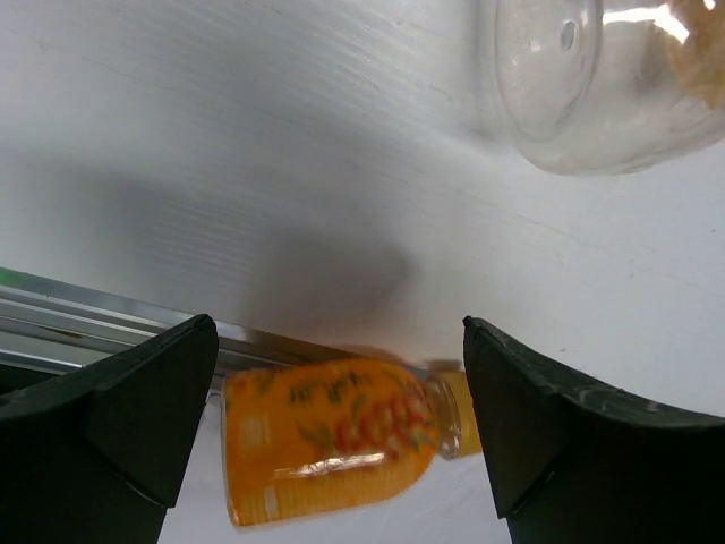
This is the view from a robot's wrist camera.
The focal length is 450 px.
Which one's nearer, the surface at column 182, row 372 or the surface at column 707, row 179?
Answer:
The surface at column 182, row 372
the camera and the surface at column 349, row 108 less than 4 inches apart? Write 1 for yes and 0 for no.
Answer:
0
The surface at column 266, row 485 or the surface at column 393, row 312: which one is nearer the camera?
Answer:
The surface at column 266, row 485
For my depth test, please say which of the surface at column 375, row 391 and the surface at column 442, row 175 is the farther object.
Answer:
The surface at column 375, row 391
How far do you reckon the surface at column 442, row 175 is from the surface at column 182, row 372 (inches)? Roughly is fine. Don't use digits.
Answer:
Four inches
